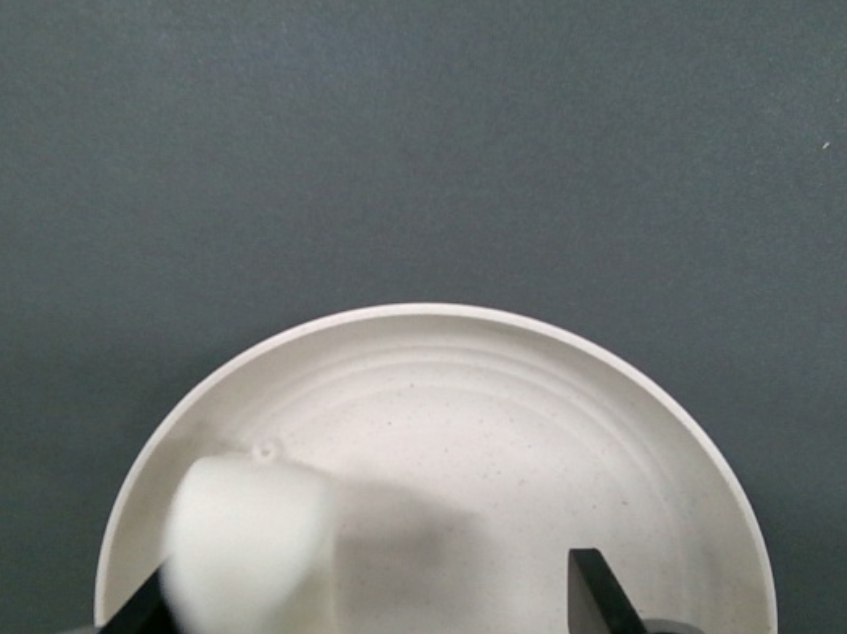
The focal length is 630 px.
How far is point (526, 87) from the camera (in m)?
0.188
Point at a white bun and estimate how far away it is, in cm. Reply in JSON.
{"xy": [254, 581], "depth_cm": 13.6}
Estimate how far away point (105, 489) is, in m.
0.215
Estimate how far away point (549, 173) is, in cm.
19.2
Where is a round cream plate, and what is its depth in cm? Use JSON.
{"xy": [550, 429], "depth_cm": 19.8}
